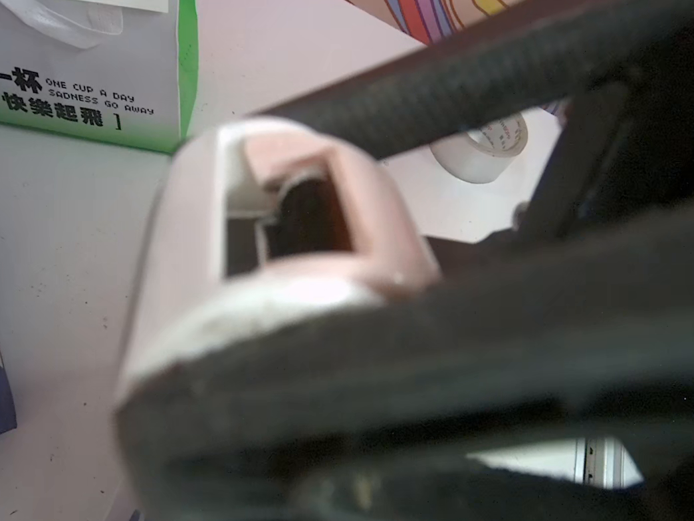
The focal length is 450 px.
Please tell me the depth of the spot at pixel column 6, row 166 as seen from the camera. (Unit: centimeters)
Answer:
~35.7cm
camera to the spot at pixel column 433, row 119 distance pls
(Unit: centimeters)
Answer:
~6.1cm
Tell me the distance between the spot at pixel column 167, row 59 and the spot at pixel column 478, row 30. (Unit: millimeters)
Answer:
~323mm
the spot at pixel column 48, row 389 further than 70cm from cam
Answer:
Nope
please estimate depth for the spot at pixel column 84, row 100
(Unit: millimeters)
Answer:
~349mm
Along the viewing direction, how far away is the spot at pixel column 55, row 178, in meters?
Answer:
~0.367m
